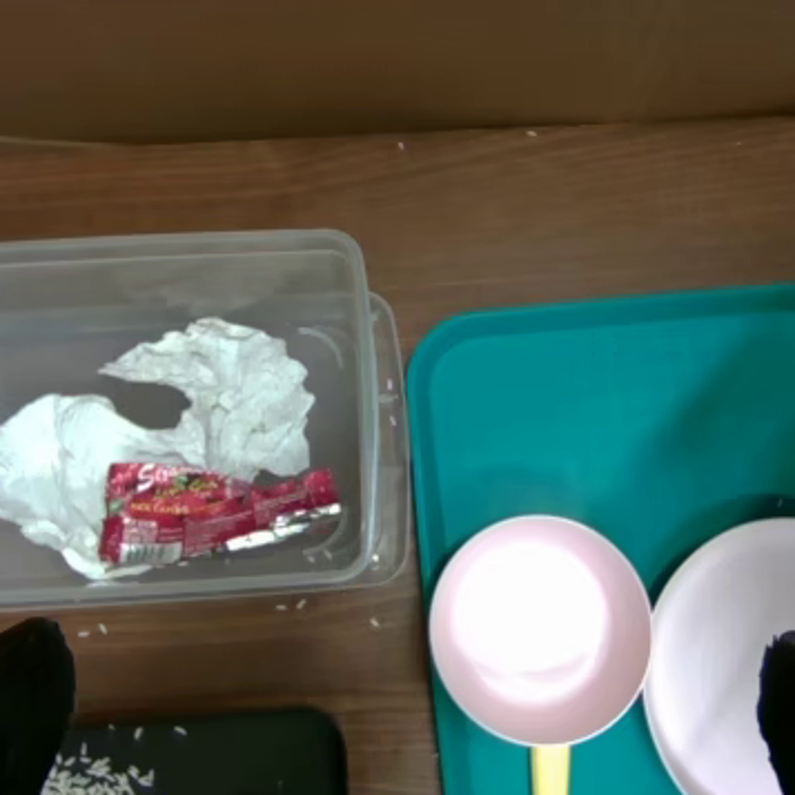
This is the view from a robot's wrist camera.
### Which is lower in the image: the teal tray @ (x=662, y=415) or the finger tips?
the finger tips

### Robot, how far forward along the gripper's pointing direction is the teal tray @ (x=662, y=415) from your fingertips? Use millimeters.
345

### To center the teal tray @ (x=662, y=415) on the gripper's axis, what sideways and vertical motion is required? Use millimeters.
right 155, down 140

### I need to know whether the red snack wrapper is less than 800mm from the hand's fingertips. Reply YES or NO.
YES

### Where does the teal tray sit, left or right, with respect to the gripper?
right

